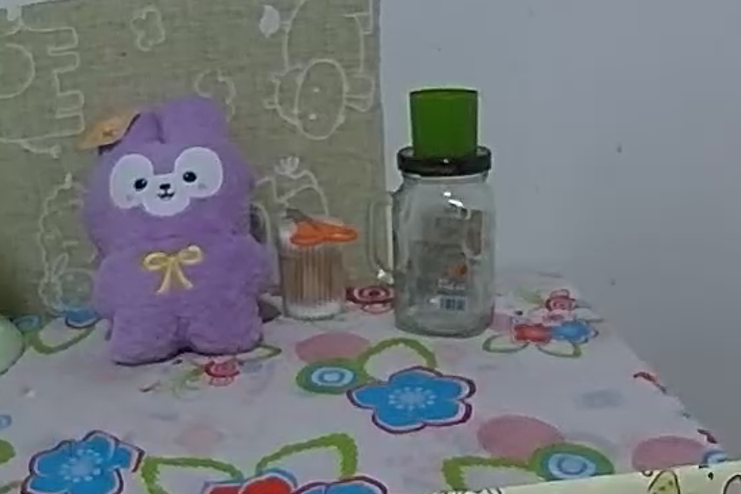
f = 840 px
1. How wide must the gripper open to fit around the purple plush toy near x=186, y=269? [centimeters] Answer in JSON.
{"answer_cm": 12.5}
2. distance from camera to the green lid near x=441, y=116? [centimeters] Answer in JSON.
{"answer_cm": 59.1}
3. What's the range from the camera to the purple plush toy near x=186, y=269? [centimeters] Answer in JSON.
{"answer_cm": 61.4}
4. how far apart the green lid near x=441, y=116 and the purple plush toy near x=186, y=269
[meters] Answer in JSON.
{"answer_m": 0.220}
